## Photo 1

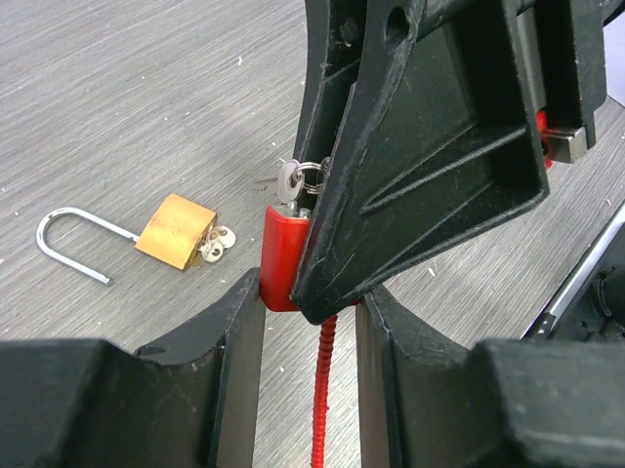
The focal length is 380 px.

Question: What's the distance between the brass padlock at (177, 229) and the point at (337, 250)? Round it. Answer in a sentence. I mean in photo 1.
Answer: Taking depth into account, the brass padlock at (177, 229) and the point at (337, 250) are 24 cm apart.

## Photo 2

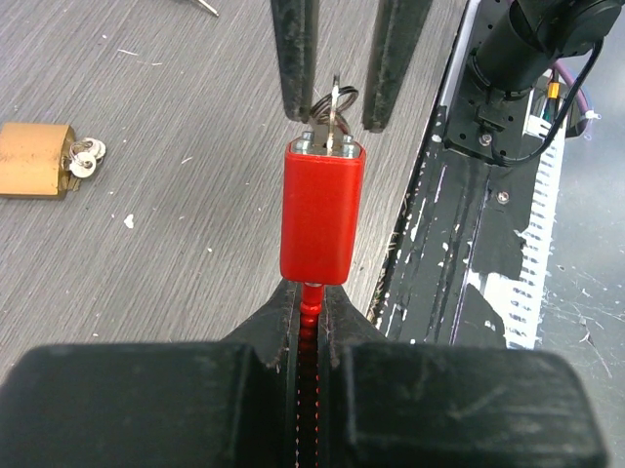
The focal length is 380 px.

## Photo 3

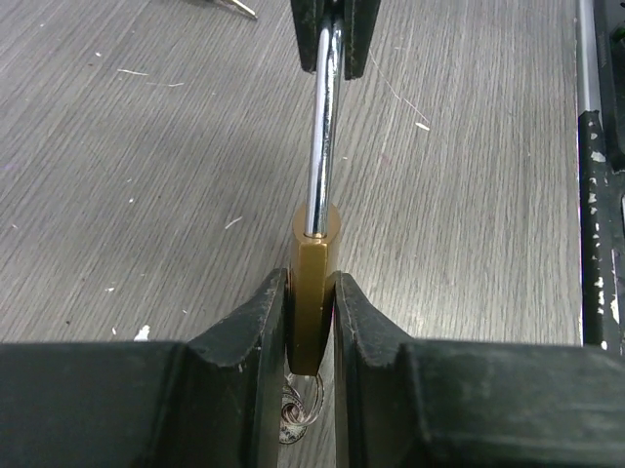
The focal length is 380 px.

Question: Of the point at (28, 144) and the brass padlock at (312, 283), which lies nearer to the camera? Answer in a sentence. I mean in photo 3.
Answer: Comparing the point at (28, 144) with the brass padlock at (312, 283), the nearer to the camera is the brass padlock at (312, 283).

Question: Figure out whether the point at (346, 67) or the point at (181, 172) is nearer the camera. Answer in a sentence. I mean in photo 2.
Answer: In the comparison between the point at (181, 172) and the point at (346, 67), the closer to the camera is the point at (181, 172).

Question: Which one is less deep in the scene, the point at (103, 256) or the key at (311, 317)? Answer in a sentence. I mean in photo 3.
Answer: Of the two, the point at (103, 256) and the key at (311, 317), the one nearest the camera is the key at (311, 317).

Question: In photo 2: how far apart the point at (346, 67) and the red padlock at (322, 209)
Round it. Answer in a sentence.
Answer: Taking depth into account, the point at (346, 67) and the red padlock at (322, 209) are 31 cm apart.

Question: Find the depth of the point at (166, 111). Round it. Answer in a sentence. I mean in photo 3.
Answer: Looking through the camera, the point at (166, 111) is about 21 cm away.

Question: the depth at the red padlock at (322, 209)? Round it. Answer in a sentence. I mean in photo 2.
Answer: Along the camera's viewing axis, the red padlock at (322, 209) is 8 cm out.

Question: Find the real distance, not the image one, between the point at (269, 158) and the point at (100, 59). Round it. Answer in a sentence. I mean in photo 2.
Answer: The real-world distance between the point at (269, 158) and the point at (100, 59) is approximately 17 cm.

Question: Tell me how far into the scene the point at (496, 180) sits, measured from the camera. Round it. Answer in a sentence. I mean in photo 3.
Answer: The camera sees the point at (496, 180) at a depth of 21 cm.

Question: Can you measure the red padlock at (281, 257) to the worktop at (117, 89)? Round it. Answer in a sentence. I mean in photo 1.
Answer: The segment joining the red padlock at (281, 257) and the worktop at (117, 89) has a length of 36 cm.

